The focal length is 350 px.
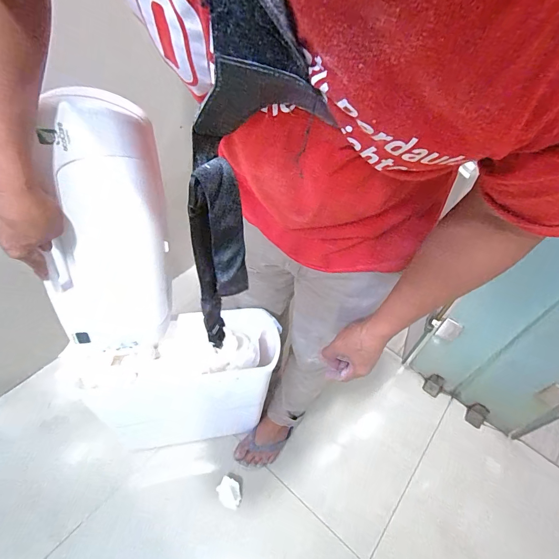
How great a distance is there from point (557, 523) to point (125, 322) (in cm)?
128.9

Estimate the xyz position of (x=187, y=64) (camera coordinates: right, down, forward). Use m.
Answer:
(-0.068, -0.159, 0.257)

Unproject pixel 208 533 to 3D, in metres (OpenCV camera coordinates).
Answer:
(-0.176, 0.631, 0.864)

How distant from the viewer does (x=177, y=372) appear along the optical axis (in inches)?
31.78

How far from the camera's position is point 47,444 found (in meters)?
0.948

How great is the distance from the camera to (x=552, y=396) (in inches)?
35.77

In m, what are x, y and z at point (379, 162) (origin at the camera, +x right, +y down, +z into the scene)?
(0.072, -0.084, 0.250)

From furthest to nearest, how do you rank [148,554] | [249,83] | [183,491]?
[183,491], [148,554], [249,83]

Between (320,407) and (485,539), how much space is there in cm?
57.8

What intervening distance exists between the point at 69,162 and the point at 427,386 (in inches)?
45.86

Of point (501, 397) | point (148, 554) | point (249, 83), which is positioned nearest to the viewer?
point (249, 83)

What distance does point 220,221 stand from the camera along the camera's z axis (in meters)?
0.311

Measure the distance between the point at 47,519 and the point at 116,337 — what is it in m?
0.616

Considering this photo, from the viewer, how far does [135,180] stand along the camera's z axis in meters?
0.469

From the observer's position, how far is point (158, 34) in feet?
0.828

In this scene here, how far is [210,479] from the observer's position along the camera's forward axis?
947mm

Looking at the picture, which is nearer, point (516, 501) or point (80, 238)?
point (80, 238)

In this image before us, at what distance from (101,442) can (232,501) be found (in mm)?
412

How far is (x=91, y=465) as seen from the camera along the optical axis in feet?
3.116

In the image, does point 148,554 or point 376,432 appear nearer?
point 148,554

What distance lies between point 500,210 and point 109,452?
3.620 feet

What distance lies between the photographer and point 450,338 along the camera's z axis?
1.040 m

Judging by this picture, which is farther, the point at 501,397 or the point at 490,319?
the point at 501,397
